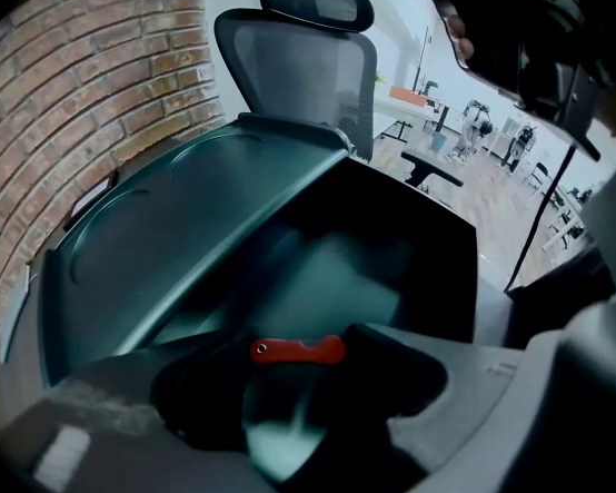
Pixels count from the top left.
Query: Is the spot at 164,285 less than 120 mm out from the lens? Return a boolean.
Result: true
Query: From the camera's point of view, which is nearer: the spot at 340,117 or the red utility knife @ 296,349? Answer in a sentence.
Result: The red utility knife @ 296,349 sits closer.
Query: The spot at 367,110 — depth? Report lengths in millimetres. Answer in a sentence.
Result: The spot at 367,110 sits about 456 mm away.
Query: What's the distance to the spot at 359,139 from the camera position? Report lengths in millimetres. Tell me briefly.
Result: Roughly 499 mm from the viewpoint.
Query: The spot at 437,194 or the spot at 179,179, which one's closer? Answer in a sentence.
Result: The nearer one is the spot at 179,179.
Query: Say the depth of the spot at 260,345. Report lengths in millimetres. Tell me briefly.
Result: Approximately 84 mm.
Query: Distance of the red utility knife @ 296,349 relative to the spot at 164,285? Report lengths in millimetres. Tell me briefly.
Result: Approximately 74 mm.
